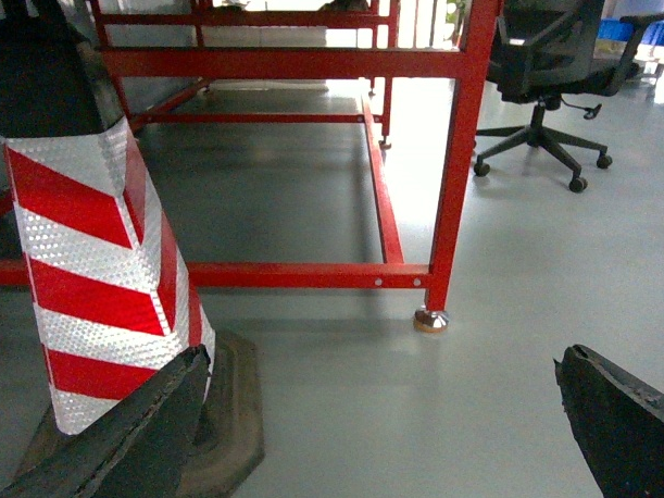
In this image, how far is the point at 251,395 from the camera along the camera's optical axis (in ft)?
2.581

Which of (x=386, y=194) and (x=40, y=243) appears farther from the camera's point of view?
(x=386, y=194)

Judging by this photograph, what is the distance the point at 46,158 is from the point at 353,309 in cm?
70.7

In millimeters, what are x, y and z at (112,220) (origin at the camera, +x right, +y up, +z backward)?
(-261, 34, -524)

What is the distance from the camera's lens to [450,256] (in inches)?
34.92

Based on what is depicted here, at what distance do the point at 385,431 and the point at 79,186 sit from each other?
0.598 m

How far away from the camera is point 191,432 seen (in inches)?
3.66

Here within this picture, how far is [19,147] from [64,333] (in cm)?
23.5

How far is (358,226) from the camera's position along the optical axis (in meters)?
1.406

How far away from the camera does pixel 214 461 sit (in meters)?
0.673

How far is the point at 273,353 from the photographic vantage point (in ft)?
2.994

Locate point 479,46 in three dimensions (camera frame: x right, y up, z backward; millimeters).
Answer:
(230, 316, -680)

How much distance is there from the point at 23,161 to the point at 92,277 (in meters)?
0.150

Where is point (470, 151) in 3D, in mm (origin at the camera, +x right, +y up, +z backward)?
(244, 172, -772)

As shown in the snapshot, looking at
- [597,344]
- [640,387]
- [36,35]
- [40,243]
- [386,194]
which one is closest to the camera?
[640,387]

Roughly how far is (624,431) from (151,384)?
8.9 centimetres

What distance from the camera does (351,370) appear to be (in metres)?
0.874

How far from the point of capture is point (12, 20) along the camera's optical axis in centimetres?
45.0

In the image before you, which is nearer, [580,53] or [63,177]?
[63,177]

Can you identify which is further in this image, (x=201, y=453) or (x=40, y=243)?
(x=201, y=453)

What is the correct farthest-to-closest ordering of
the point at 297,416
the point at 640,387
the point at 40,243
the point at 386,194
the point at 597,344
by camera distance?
the point at 386,194 → the point at 597,344 → the point at 297,416 → the point at 40,243 → the point at 640,387

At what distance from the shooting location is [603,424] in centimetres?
8.3

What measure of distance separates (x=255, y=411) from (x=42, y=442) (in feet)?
1.106
